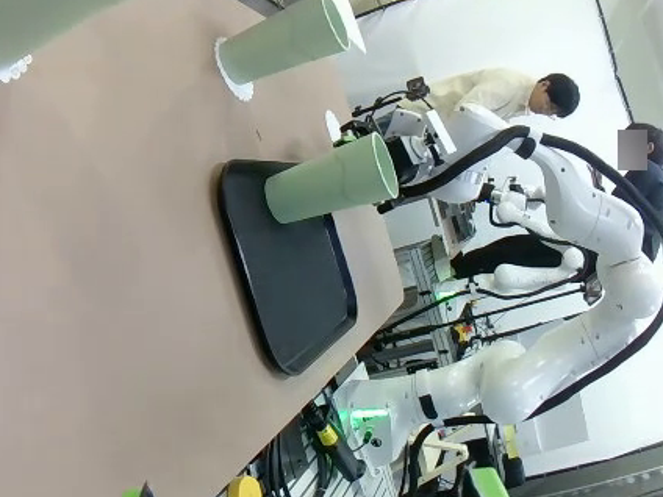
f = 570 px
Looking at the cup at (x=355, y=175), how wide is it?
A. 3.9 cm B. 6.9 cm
B
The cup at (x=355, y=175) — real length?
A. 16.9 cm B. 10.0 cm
A
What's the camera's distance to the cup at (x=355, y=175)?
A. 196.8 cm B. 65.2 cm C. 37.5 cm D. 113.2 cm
B
